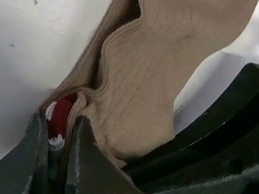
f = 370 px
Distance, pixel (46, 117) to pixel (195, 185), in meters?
0.079
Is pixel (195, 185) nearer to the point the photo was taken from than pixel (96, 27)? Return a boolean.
false
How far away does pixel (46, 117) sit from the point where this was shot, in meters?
0.139
